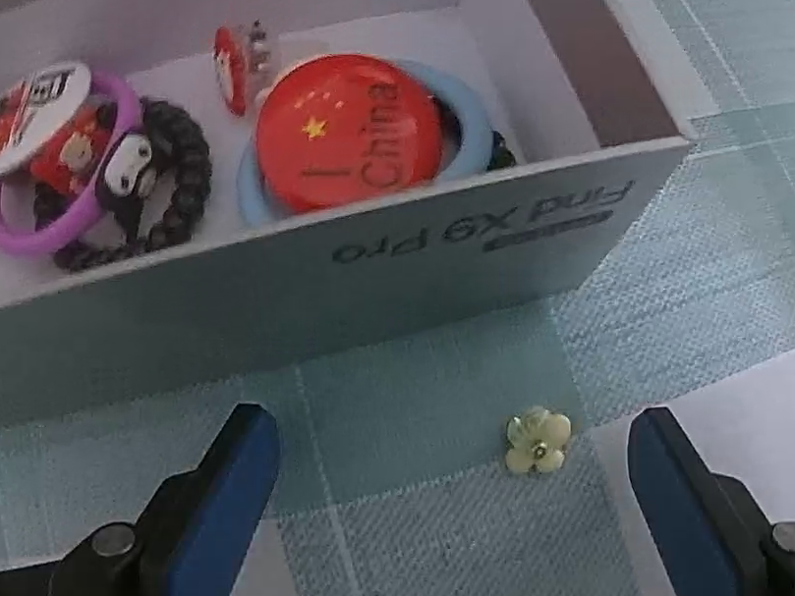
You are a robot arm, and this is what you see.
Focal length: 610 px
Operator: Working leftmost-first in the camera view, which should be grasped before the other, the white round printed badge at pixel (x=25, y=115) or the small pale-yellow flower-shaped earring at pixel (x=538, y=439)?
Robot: the white round printed badge
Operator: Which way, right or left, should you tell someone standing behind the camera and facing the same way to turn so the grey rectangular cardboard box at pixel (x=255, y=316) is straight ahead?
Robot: left
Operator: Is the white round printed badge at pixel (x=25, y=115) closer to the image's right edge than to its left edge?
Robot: no
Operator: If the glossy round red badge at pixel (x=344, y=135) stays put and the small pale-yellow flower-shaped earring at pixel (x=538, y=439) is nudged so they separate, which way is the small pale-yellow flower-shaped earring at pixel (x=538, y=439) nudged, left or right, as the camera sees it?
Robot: right
